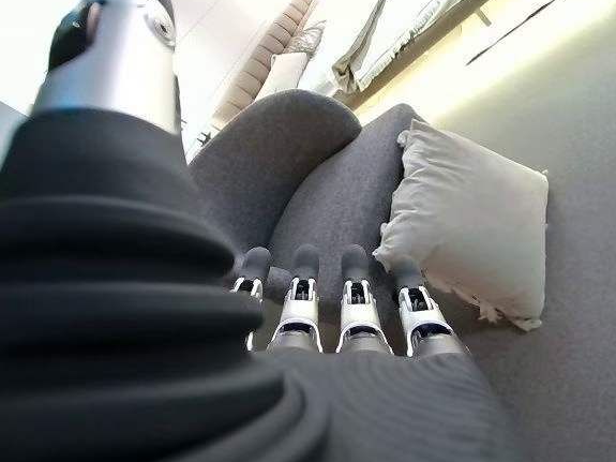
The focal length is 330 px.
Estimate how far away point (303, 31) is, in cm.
296.1
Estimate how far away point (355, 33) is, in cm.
172.7
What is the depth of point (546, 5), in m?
1.228
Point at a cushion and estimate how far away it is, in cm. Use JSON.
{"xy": [467, 210], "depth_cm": 68.5}
